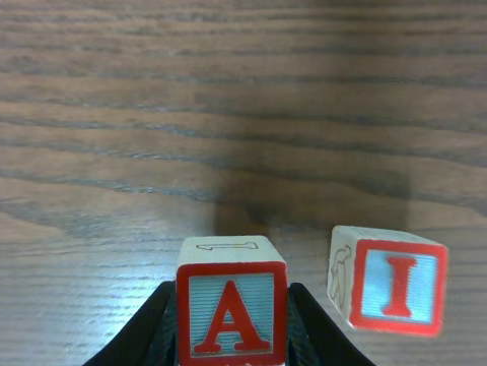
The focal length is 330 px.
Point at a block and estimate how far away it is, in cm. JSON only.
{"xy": [230, 279], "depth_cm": 8.4}
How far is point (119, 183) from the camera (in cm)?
14.3
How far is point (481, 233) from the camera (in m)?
0.134
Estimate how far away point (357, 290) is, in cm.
10.6
